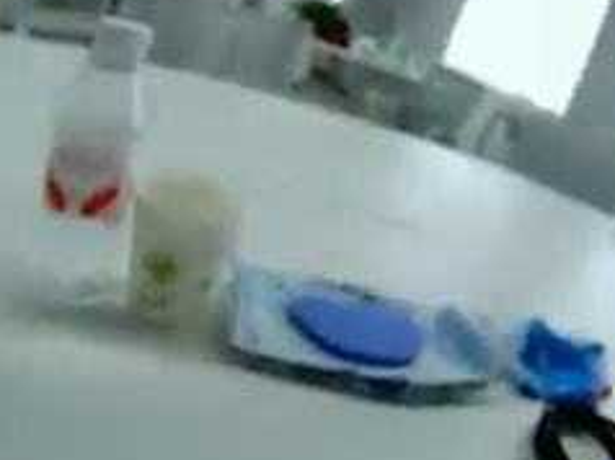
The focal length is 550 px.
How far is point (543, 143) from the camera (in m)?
3.06
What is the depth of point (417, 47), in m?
4.77
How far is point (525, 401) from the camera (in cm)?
40.5
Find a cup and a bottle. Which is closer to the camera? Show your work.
Cup: pixel (184, 213), depth ≈ 34.4 cm
Bottle: pixel (99, 115), depth ≈ 28.7 cm
Compare the depths: 28.7 < 34.4
Closer to the camera: bottle
